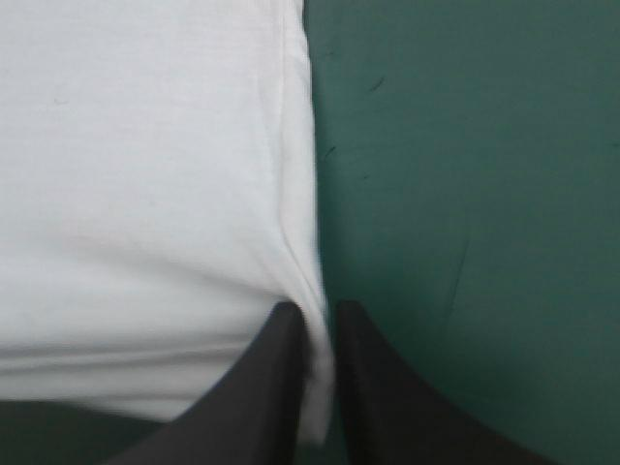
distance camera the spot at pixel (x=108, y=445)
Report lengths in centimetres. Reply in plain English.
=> It's about 16.8 centimetres away.
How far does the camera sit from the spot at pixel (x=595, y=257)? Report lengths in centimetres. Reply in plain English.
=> Around 16.7 centimetres.
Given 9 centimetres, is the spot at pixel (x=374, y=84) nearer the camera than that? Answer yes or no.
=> No
